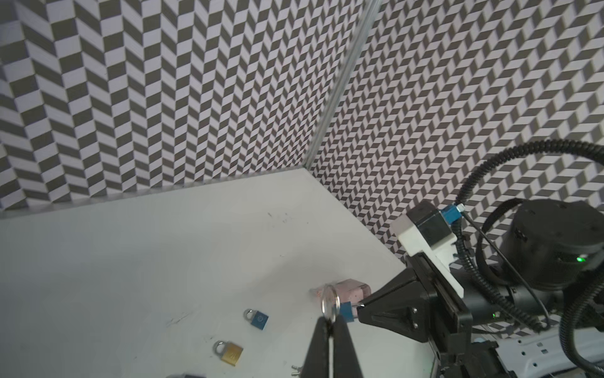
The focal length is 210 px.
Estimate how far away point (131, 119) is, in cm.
40.3
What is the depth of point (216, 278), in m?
0.413
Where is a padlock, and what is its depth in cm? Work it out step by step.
Location: (229, 355)
Endpoints: (214, 345), (239, 357)
Size in the image = √((239 - 214)² + (357 - 345)²) = 28 px
Physical size ≈ 4.5 cm
Depth = focal length × physical size / size in the image = 210 × 4.5 / 28 = 33.8 cm
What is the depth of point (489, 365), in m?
0.401
